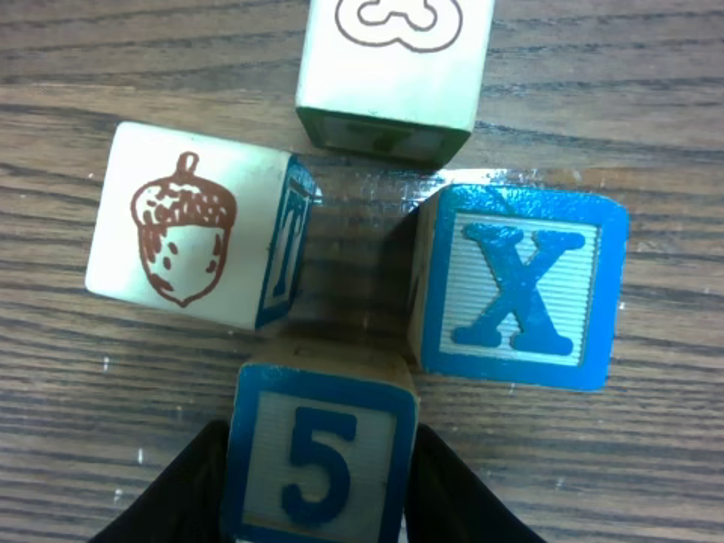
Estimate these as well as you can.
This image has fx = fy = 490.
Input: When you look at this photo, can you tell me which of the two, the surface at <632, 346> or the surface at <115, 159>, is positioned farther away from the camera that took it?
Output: the surface at <632, 346>
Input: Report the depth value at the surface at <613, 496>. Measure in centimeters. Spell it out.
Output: eleven centimetres
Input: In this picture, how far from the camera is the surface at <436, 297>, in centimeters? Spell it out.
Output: eight centimetres
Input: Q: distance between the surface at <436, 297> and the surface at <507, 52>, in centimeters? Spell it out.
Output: six centimetres
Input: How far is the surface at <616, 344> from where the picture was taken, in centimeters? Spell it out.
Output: eleven centimetres
